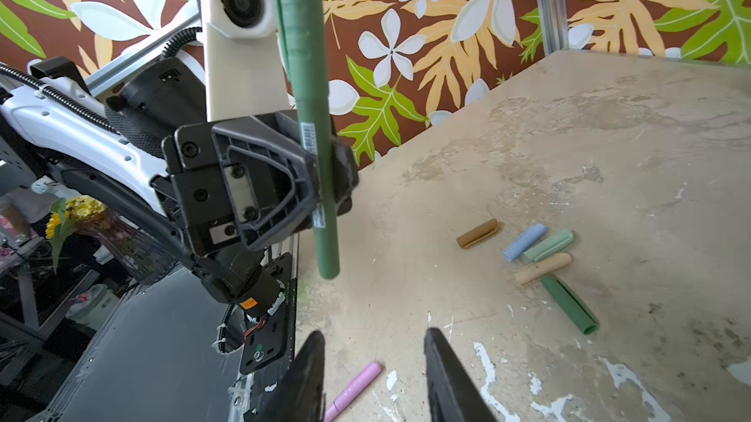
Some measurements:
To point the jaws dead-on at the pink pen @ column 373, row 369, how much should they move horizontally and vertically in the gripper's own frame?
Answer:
5 mm right; 220 mm down.
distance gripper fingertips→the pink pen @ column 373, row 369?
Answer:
Roughly 255 mm.
